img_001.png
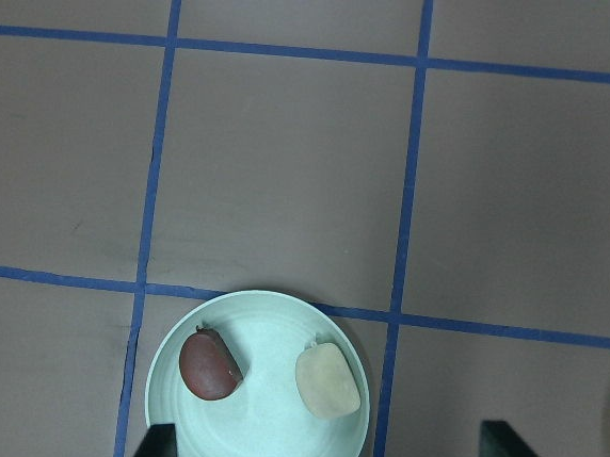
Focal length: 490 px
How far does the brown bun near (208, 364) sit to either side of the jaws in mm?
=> 81 mm to the left
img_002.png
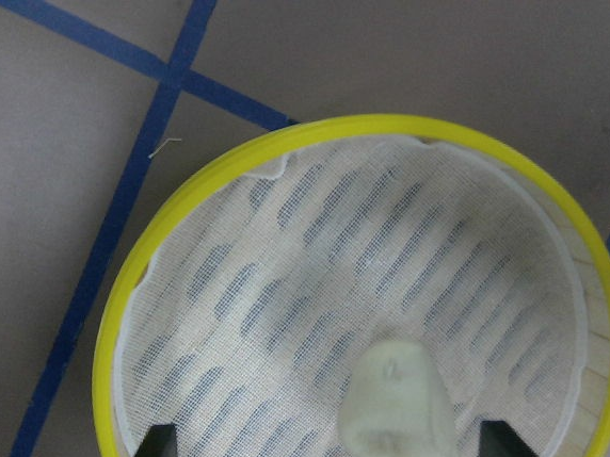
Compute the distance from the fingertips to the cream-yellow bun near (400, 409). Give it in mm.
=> 94 mm
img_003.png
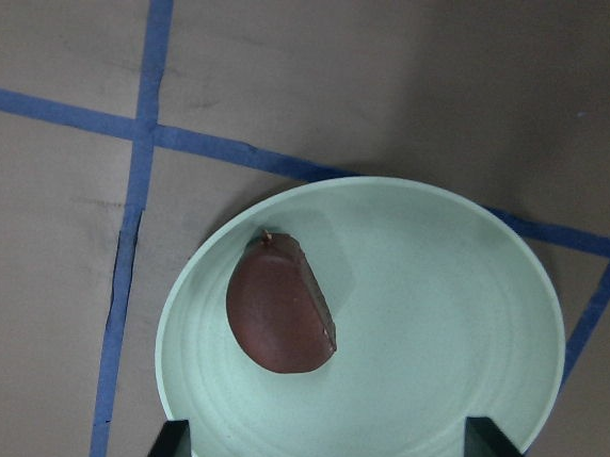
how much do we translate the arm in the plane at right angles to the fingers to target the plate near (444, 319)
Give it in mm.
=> 69 mm to the right, 15 mm up
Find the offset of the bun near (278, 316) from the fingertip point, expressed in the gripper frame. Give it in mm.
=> 16 mm to the left, 25 mm up, 60 mm forward
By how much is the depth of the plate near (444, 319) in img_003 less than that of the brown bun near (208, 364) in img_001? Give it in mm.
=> 174 mm
